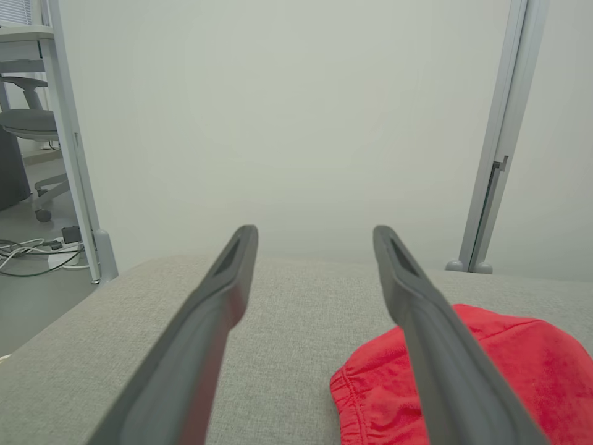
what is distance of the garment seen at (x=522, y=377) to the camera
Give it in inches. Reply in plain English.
Depth: 7.2 in.
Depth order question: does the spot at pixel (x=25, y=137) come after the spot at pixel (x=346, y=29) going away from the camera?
yep
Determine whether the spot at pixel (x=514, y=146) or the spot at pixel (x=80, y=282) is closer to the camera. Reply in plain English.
The spot at pixel (x=514, y=146) is closest.
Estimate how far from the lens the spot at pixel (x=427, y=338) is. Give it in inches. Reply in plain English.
That's 2.5 in.
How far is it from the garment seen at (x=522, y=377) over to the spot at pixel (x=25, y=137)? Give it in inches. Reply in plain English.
Approximately 76.8 in.
